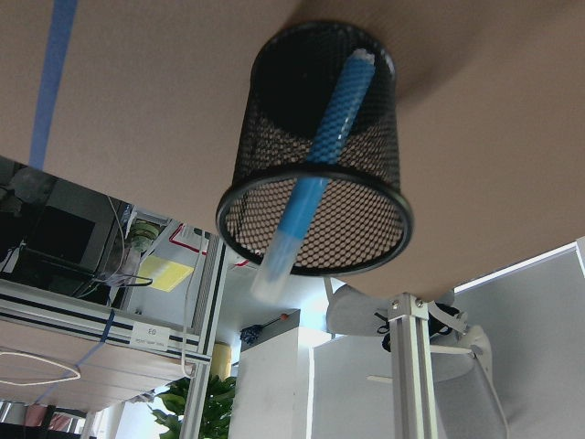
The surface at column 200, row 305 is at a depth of 41.8 inches.
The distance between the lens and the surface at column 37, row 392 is 58.4 inches.
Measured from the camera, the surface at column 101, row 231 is 55.3 inches away.
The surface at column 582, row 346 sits 59.7 inches from the camera.
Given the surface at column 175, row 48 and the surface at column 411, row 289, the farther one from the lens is the surface at column 411, row 289.
